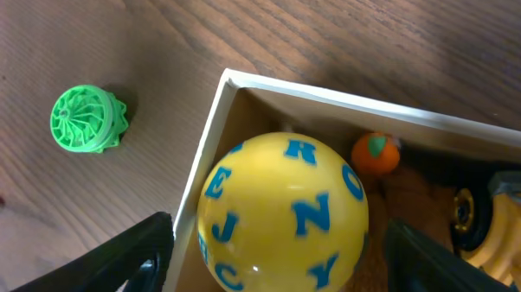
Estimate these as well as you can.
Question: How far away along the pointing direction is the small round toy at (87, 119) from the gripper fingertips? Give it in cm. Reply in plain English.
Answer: Along where the gripper points, the separation between its tips and the small round toy at (87, 119) is 11.7 cm.

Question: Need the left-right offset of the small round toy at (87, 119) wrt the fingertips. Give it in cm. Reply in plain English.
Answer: The horizontal offset in the image from the tool tip to the small round toy at (87, 119) is 13.7 cm to the left.

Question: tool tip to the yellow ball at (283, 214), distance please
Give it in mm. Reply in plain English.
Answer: Measured at the fingertips, my distance to the yellow ball at (283, 214) is 16 mm.

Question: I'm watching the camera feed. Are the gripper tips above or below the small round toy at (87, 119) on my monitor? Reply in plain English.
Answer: In the camera image, the gripper tips are below the small round toy at (87, 119).

